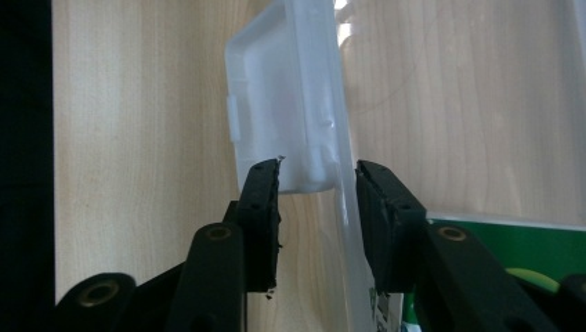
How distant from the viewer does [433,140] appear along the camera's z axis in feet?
0.605

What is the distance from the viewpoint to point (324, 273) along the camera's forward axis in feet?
0.584

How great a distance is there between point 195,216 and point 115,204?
0.047 m

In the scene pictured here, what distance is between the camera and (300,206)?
179 mm

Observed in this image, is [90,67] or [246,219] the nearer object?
[246,219]

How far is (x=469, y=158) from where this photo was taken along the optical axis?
0.185 metres

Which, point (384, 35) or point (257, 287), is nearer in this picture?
point (257, 287)

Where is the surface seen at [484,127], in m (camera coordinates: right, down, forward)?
(0.120, -0.024, 0.186)

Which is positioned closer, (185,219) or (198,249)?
(198,249)

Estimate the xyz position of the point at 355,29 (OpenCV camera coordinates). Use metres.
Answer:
(0.039, -0.084, 0.186)

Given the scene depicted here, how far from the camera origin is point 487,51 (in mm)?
189

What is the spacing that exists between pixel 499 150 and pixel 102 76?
24.5 centimetres

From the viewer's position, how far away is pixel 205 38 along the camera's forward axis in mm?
181

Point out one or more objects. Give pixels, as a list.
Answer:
- white latch [282,104]

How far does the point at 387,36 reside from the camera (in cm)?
18.6

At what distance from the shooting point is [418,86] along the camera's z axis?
18.6cm

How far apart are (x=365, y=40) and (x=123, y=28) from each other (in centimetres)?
14.7
